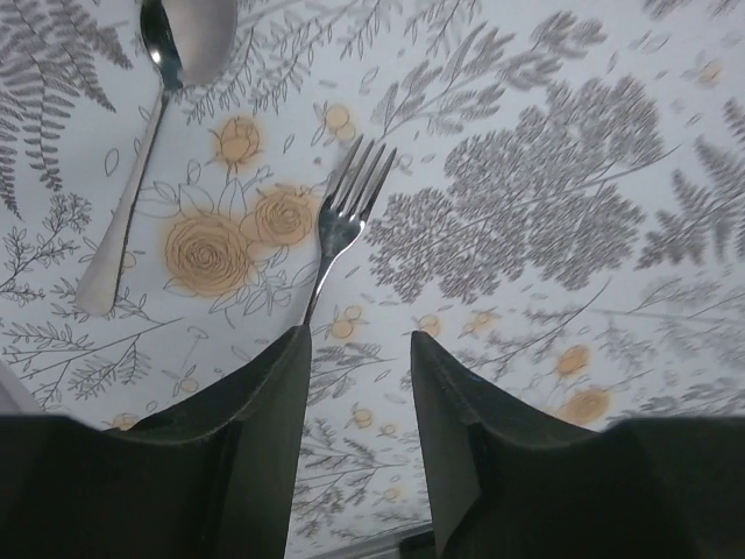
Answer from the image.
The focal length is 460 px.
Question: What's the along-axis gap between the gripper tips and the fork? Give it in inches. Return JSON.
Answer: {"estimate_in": 3.4}

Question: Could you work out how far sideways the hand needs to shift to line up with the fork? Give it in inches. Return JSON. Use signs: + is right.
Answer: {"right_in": -0.2}

